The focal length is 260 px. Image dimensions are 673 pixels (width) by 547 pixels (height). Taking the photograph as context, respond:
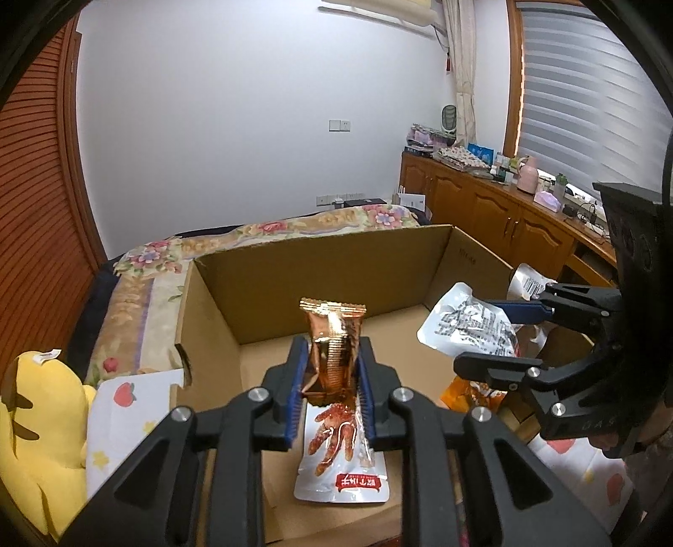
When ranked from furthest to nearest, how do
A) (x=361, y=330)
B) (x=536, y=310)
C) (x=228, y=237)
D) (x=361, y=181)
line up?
(x=361, y=181)
(x=228, y=237)
(x=361, y=330)
(x=536, y=310)

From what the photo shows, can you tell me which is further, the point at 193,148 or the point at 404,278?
the point at 193,148

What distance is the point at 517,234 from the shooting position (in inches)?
46.23

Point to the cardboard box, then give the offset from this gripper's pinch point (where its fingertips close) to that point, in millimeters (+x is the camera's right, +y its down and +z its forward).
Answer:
[328,257], offset (-5, -57, 134)

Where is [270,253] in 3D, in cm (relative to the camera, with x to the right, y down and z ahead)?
(-6.0, -2.4, 24.1)

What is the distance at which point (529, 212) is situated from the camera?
1061mm

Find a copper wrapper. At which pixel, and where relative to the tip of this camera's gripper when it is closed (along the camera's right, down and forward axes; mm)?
[335,349], offset (1, -3, -18)

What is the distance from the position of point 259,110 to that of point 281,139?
0.271 metres

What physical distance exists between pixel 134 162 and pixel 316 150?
4.414ft

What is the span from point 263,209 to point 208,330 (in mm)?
1809

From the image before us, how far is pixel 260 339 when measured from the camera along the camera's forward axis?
292mm

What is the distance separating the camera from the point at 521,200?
1.095 m

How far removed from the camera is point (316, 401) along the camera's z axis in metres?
0.110

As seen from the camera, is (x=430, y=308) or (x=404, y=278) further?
(x=430, y=308)

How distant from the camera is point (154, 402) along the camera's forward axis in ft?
0.682

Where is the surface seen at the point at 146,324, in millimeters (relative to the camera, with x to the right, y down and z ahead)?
(-526, 127, 577)

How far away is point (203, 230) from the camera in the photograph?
3.588 feet

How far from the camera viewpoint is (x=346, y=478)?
16.1 centimetres

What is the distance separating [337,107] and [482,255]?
1.813m

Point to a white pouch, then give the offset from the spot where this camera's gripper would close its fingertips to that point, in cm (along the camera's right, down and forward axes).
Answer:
(343,459), offset (0.8, 11.3, 4.4)
